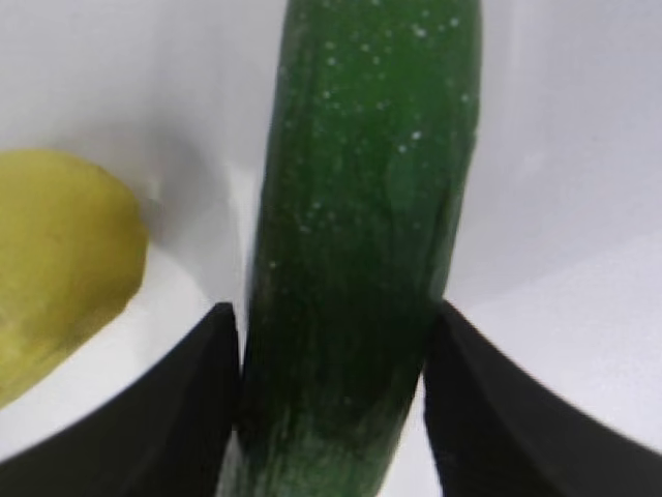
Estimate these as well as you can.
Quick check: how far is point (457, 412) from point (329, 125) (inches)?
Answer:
About 2.2 inches apart.
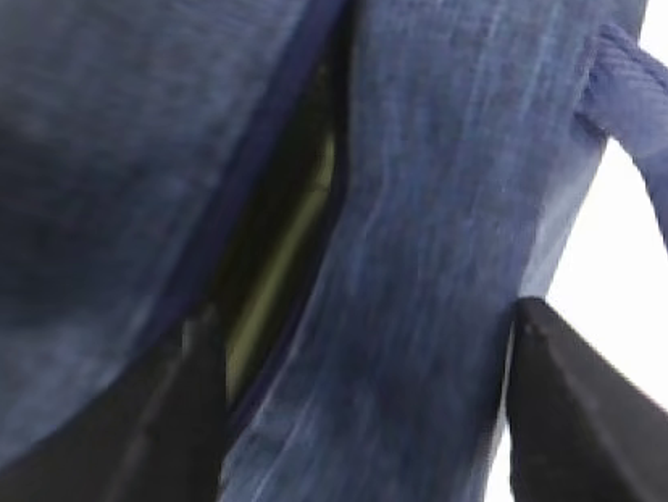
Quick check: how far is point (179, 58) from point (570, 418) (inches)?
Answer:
About 3.1 inches apart.
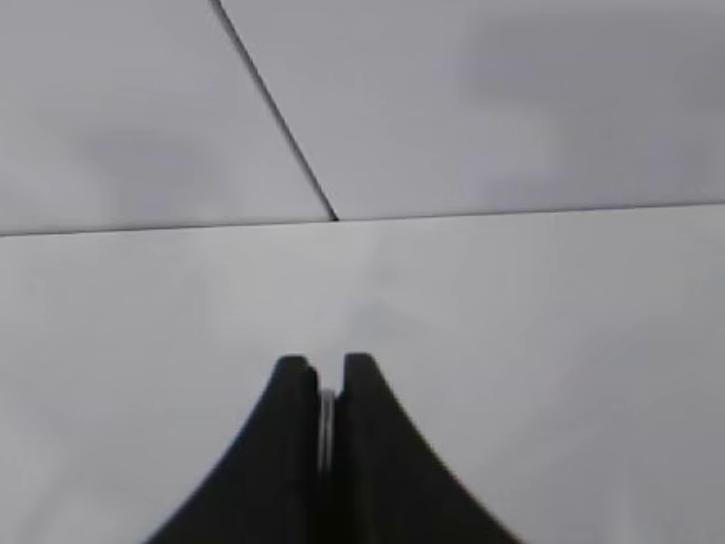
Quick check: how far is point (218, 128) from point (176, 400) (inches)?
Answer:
About 4.6 inches apart.
